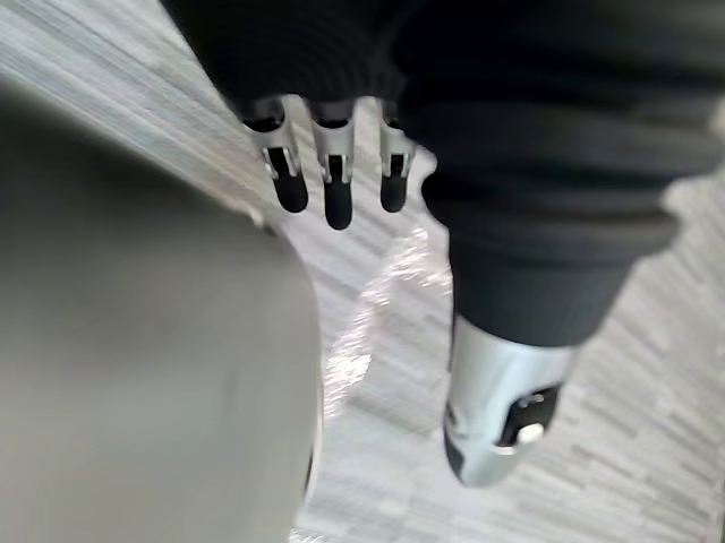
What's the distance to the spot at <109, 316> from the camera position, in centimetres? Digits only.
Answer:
12.9
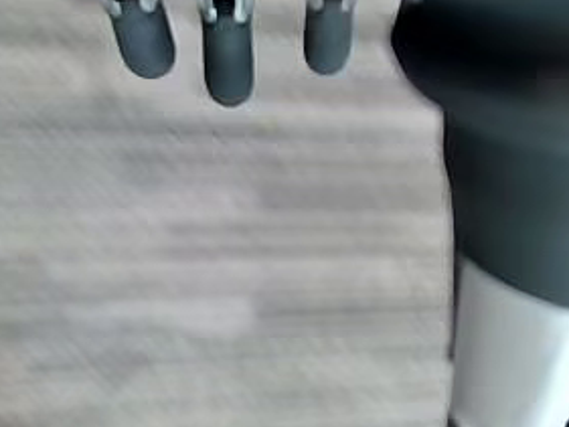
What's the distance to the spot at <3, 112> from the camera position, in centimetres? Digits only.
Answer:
56.3
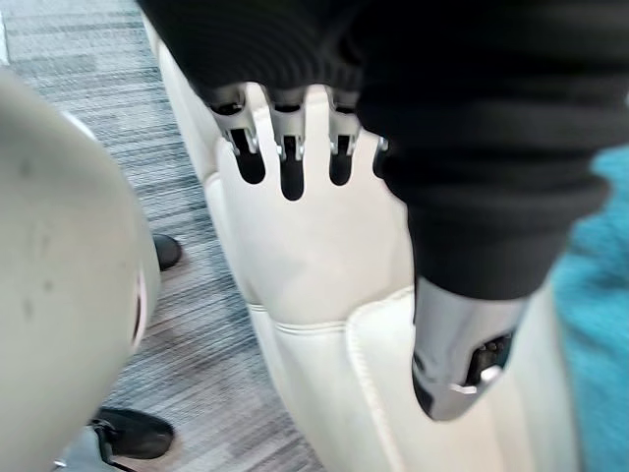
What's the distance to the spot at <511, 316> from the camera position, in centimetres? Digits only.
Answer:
6.5
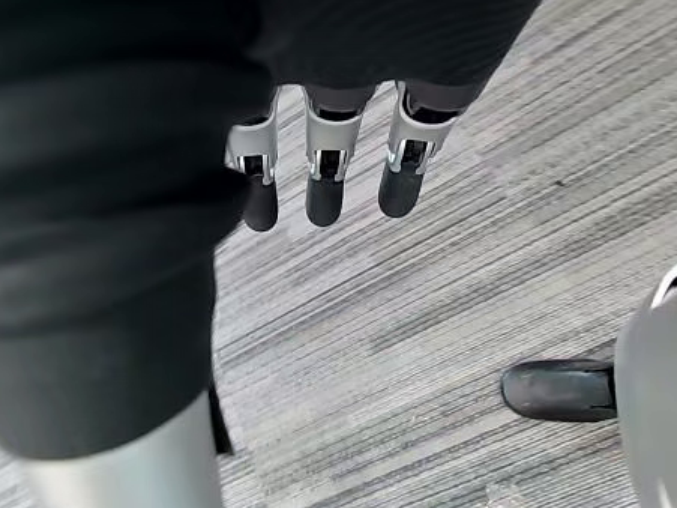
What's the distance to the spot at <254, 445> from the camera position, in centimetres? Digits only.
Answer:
65.2
